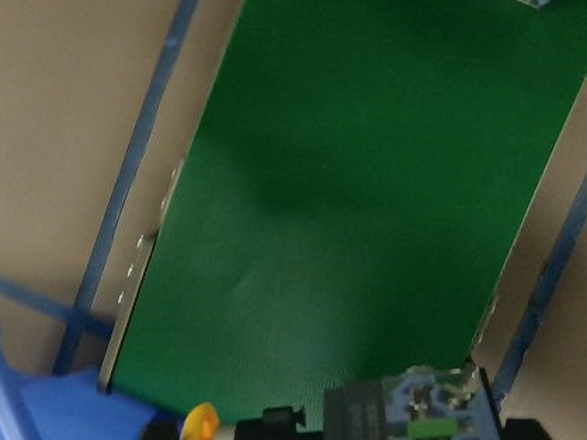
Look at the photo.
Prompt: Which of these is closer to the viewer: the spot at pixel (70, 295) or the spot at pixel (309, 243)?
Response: the spot at pixel (309, 243)

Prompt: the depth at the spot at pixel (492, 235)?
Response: about 26.5 centimetres

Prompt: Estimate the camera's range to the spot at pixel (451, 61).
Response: about 25.9 centimetres

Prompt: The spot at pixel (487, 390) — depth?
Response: about 15.1 centimetres

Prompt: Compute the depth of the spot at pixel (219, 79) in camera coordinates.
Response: about 26.9 centimetres

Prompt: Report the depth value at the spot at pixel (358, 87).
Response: about 26.3 centimetres

